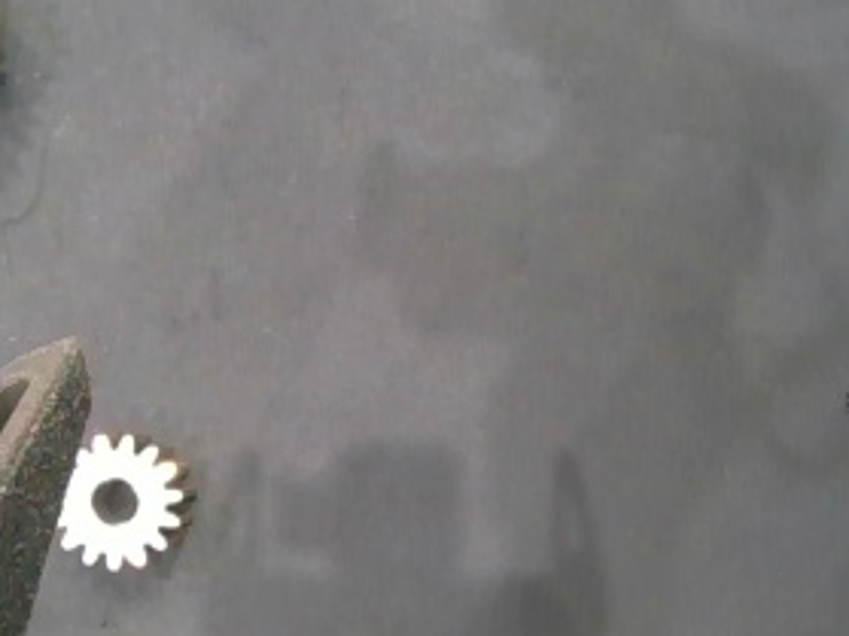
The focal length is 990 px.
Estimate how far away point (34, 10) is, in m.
0.328
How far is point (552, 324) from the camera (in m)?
0.328
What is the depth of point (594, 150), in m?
0.328
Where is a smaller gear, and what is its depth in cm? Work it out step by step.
Position in the image: (126, 503)
Edges: (109, 570), (140, 449)
Size in the image = √((140 - 109)² + (570 - 449)²) = 125 px
Physical size ≈ 3.8 cm
Distance from the camera = focal length · physical size / size in the image = 990 · 3.8 / 125 = 30.1 cm
